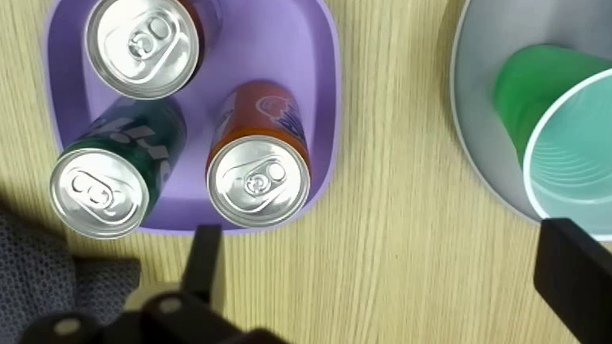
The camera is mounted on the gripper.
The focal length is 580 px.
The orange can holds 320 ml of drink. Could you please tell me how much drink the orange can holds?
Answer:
The orange can holds 320 ml of drink.
Is distance camera to the tray at (267, 33) smaller than 0.58 m? Answer yes or no.
Answer:
Yes
How far apart, point to point, are the tray at (267, 33) and the table at (377, 296)? Give it in metres.
Answer:
Roughly 0.215 m
How much more distant from the viewpoint is the spot at (451, 334) than the spot at (314, 28)? Give it in metres.
Answer:
Roughly 0.095 m
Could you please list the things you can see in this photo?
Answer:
I can see drink cans, a purple tray, a green cup, a grey dish, some dark grey fabric and parts of a black gripper on a wooden surface.
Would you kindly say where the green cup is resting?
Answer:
The green cup is resting in the grey round dish.
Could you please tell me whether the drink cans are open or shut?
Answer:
They appear shut.
